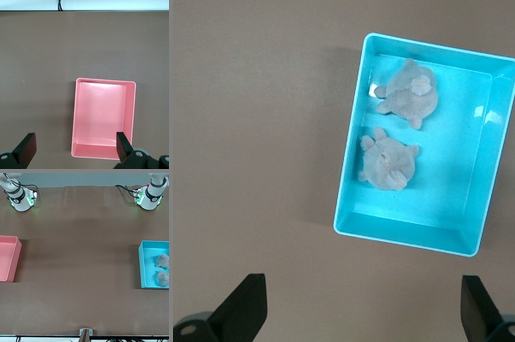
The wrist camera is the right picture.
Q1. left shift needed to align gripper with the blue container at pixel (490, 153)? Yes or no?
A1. No.

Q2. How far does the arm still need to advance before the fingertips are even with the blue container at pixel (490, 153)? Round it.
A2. 39 cm.

